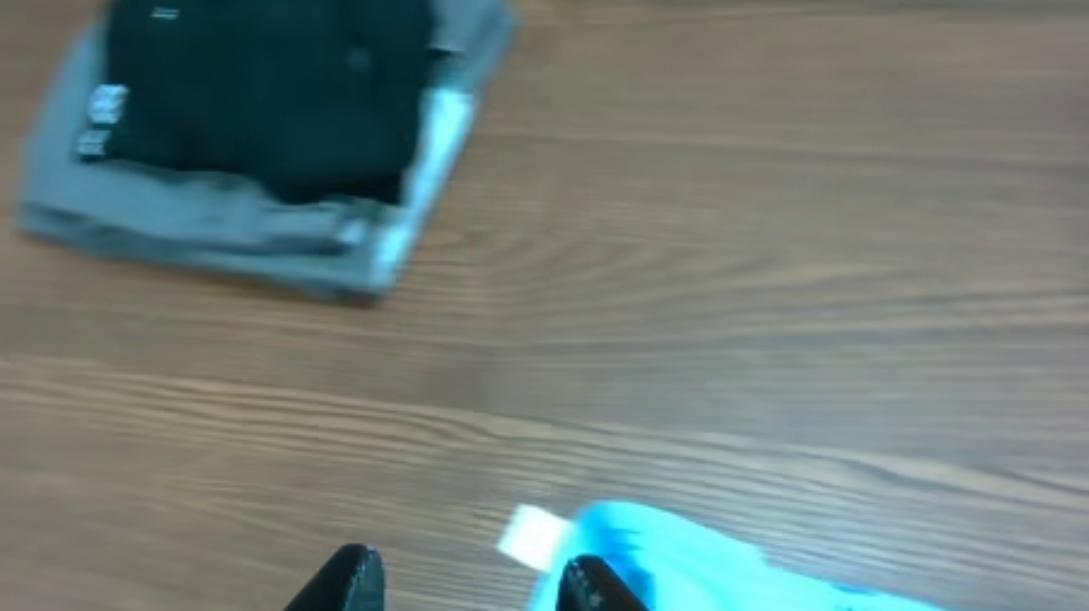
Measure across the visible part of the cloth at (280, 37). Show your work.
Physical size ≈ 19.9 cm
Endpoints: (112, 7), (430, 64)
Apparent size = sqrt((430 - 112)^2 + (64 - 7)^2) = 323 px
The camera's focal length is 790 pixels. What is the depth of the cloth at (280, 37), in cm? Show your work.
Depth = focal length * physical size / apparent size = 790 * 19.9 / 323 = 48.7 cm
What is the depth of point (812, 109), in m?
0.526
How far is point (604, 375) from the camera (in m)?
0.424
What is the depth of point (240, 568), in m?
0.379
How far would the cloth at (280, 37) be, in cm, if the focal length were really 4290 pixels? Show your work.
Depth = focal length * physical size / apparent size = 4290 * 19.9 / 323 = 264.3 cm
